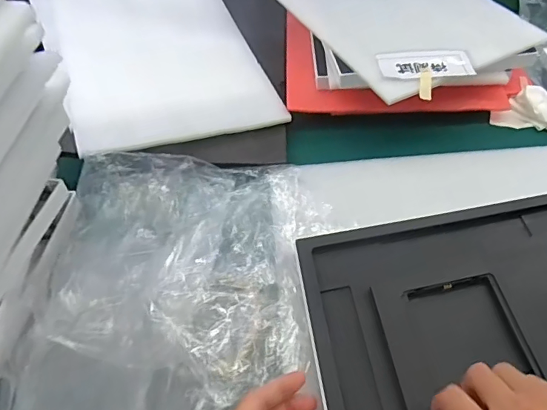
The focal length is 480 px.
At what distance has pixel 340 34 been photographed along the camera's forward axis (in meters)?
0.553

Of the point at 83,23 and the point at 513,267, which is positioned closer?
the point at 513,267

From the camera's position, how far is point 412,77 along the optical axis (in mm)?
486

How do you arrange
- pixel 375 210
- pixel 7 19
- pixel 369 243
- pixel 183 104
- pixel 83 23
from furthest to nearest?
1. pixel 83 23
2. pixel 183 104
3. pixel 375 210
4. pixel 369 243
5. pixel 7 19

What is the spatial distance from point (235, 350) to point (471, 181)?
30.2 centimetres

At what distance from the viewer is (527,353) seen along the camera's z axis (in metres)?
0.360

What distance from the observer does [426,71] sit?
0.494m

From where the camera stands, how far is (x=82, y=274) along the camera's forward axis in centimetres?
44.5

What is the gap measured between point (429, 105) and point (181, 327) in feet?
1.220

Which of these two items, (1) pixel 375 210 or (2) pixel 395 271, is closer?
(2) pixel 395 271

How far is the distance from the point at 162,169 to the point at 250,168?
88mm

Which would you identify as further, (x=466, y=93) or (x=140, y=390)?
(x=466, y=93)

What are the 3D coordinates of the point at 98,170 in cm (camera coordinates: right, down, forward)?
(-16.1, -3.5, 48.2)

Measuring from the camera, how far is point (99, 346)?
0.404 m

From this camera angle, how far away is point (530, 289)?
1.274ft

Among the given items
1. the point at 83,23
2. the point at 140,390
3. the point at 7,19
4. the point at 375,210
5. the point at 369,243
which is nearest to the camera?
the point at 7,19

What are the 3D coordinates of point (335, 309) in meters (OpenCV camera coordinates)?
(0.054, 0.086, 0.405)

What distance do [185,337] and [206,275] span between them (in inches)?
2.21

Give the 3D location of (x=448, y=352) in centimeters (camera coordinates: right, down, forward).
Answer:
(14.0, 11.7, 37.6)

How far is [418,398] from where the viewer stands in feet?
1.152

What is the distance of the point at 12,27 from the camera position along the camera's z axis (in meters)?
0.328

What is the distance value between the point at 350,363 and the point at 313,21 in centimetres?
40.2

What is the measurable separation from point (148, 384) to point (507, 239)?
32.8cm
